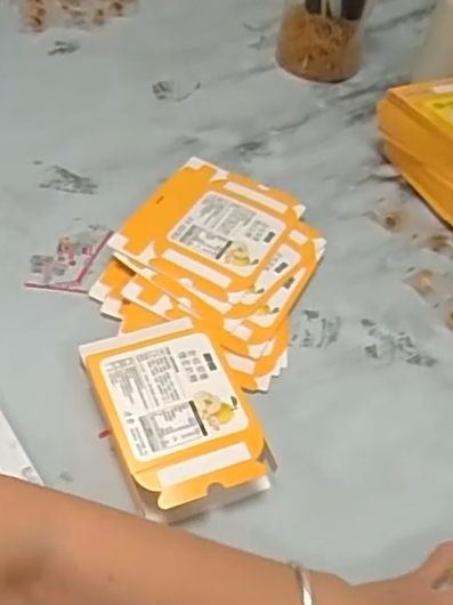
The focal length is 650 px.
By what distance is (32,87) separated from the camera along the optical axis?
813 mm

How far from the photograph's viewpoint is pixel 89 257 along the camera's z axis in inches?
24.95

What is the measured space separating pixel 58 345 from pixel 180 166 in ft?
0.873

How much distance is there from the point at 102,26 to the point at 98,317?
1.661 feet

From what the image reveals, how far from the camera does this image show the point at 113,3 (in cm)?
96.7

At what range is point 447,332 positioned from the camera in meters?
0.615

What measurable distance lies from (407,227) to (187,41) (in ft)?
1.403

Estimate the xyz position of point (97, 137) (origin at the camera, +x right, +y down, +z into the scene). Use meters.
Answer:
(-0.148, -0.183, 0.755)

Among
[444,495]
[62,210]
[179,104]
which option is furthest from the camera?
[179,104]

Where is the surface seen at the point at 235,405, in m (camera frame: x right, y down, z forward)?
(0.006, 0.080, 0.490)

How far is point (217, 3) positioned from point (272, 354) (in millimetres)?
661

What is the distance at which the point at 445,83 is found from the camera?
0.782m

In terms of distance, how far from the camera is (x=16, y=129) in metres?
0.755

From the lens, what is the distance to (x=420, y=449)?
53.0 centimetres

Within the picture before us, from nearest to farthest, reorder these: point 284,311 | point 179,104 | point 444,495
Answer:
point 444,495
point 284,311
point 179,104

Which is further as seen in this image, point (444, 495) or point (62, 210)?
point (62, 210)

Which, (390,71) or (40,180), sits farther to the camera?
(390,71)

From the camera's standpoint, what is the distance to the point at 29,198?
0.678 meters

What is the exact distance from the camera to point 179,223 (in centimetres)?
64.8

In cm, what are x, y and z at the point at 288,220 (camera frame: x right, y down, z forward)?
(6.0, -7.9, 67.7)

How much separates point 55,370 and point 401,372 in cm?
30.3

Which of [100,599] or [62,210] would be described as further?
[62,210]

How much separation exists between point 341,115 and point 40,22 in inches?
16.59
